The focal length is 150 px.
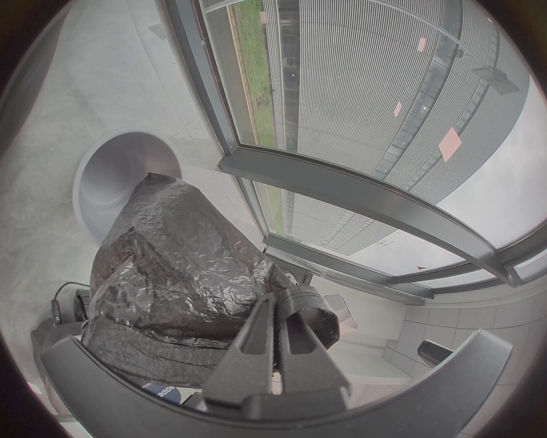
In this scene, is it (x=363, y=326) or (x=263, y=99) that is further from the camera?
(x=363, y=326)

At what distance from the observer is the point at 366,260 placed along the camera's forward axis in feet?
4.987

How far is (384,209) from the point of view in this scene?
1.675 feet

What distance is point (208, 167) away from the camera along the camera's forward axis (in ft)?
2.088

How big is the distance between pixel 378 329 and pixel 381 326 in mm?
72

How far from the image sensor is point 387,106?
0.986 ft

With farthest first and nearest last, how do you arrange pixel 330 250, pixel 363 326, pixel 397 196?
pixel 363 326 → pixel 330 250 → pixel 397 196

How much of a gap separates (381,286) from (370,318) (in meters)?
0.913

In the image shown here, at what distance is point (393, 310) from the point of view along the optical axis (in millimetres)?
2061

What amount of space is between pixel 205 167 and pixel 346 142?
60.2cm

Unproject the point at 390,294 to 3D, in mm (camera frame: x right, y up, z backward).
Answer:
(1932, -1233, -1902)

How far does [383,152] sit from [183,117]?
737mm

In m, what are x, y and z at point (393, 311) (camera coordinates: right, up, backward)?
(2.281, -1.743, -2.059)

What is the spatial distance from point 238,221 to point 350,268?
1.573 m

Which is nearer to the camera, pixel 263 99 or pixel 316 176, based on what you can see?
pixel 263 99

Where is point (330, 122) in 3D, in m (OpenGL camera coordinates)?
(0.199, 0.338, -0.442)

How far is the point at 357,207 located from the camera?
1.769 ft

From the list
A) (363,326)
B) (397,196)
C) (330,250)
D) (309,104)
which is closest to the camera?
(309,104)

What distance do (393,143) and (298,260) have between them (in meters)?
1.967

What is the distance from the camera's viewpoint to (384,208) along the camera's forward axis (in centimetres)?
51.3

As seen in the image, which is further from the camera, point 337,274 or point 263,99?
point 337,274

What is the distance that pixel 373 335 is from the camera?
2.003 m

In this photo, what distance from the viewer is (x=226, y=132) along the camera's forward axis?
1.937 feet
